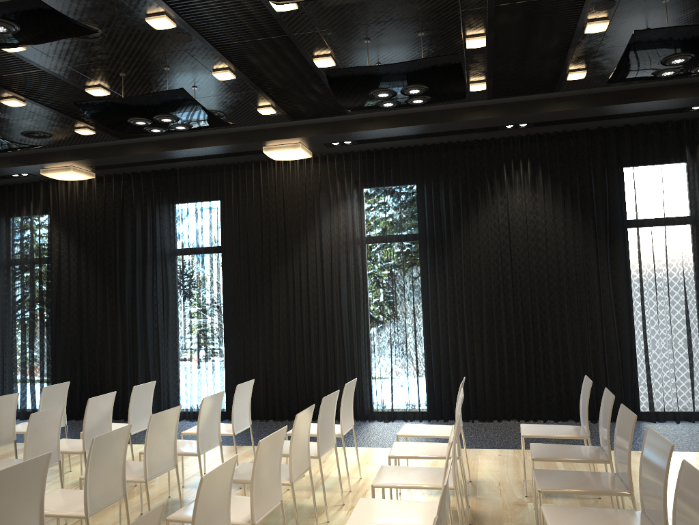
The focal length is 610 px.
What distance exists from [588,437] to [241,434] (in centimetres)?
419

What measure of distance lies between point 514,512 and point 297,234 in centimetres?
472

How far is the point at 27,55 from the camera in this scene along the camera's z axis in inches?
196

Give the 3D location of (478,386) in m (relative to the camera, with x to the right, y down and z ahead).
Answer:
(1.56, 1.49, 7.29)

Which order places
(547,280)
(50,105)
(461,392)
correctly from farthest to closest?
(547,280), (50,105), (461,392)

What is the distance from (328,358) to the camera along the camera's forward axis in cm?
776

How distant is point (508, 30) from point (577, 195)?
287cm

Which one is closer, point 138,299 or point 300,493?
point 300,493

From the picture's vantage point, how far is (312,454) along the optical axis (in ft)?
14.3

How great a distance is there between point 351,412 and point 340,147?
12.3 ft

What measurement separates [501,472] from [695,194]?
4118 mm

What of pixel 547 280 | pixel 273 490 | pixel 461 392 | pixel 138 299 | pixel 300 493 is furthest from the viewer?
pixel 138 299

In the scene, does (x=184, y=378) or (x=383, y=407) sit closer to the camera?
(x=383, y=407)

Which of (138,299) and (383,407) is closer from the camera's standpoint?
(383,407)

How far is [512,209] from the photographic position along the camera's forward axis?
7.37m

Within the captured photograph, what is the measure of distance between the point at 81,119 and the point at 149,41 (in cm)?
241

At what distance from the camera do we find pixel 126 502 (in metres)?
3.61

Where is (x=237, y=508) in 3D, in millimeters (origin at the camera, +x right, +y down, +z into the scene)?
(-601, 1316, 3238)

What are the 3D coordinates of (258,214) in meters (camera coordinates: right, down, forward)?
(-1.23, -0.64, 8.15)

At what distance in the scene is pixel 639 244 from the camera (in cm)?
700

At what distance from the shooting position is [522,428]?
487 centimetres

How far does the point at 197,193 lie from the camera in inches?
327

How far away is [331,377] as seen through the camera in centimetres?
780
